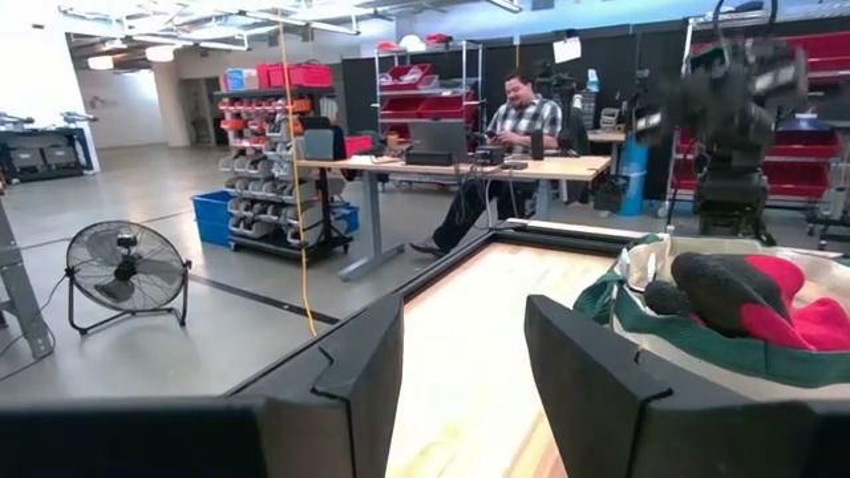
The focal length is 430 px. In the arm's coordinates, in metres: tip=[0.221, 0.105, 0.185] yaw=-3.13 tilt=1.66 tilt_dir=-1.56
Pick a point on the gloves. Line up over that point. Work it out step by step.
Gloves: at (751, 292)
Spot straight below the gripper: below the picture
Error right in the picture ≈ 0.133 m
Error up in the picture ≈ 0.075 m
Picture right, in the arm's axes = (cos(yaw), sin(yaw)) = (cos(-3.13), sin(-3.13)) = (-1.000, -0.012)
Picture up, in the arm's axes = (-sin(yaw), cos(yaw)) = (0.012, -1.000)
Move = error right × picture right + error up × picture up = 0.133 × (-1.000, -0.012) + 0.075 × (0.012, -1.000) = (-0.132, -0.077) m
New position = tip + move = (0.221, 0.105) + (-0.132, -0.077) = (0.089, 0.028) m
Length of the move = √((-0.132)² + (-0.077)²) = 0.153 m
Lined up before the move (within 0.02 m)? 0.153 ≥ 0.02, so no
